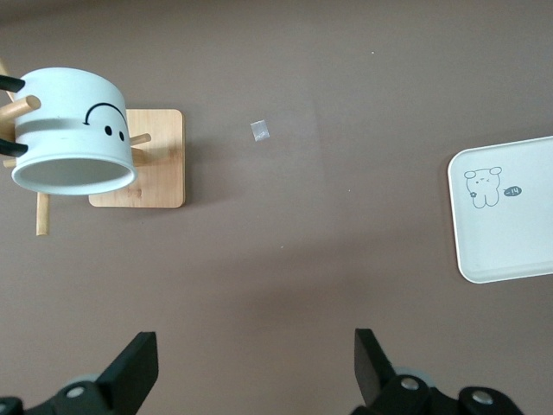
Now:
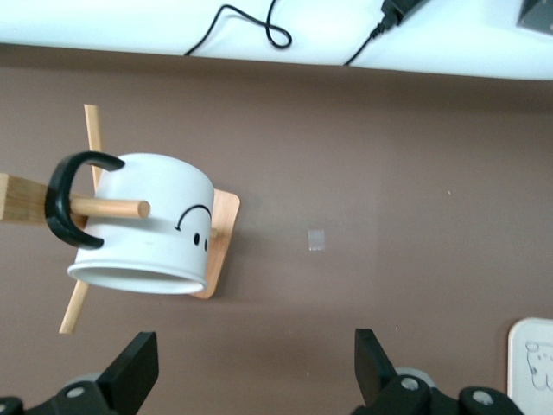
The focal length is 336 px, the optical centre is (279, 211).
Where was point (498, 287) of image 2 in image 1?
[434, 130]
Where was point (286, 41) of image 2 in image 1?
out of view
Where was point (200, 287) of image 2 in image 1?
[132, 175]
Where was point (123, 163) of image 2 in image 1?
[23, 82]
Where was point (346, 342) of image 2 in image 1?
[307, 213]
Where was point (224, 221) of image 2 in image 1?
[173, 136]
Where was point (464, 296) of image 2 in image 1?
[403, 146]
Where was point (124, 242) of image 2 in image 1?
[43, 142]
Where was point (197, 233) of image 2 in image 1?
[107, 126]
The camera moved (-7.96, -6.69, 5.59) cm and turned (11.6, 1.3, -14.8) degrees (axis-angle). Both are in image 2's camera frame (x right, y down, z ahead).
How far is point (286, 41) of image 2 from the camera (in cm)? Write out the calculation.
Same point in image 1: out of view, so can't triangulate
Estimated depth ≈ 55.3 cm
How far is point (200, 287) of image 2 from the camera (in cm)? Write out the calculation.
Same point in image 1: (132, 175)
Lens distortion: small
Without the rotation = (132, 175) rotated by (-11.6, -1.3, 14.8) degrees = (130, 205)
Parallax in y = 205 − 287 = -82 px
Pixels from centre = 205 − 211 = -6 px
Depth = (focal length × move down − pixels from centre × move ahead) / parallax = (336 × (-6.69) − (-6) × 5.59) / (-82) = (-2247.84 − (-33.54)) / (-82) = -2214.3 / (-82) = 27.0 cm
